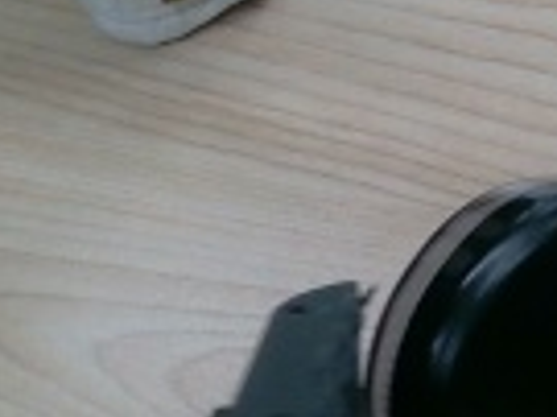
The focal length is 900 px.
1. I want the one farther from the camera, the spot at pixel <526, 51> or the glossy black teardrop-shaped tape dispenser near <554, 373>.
the spot at pixel <526, 51>
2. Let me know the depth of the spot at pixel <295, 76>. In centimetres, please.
18.9cm
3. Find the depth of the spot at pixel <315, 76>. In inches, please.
7.4in
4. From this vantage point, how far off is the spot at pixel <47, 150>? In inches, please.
7.5in
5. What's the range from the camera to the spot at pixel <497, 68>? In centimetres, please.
17.7cm
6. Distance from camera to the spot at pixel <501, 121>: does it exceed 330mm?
no
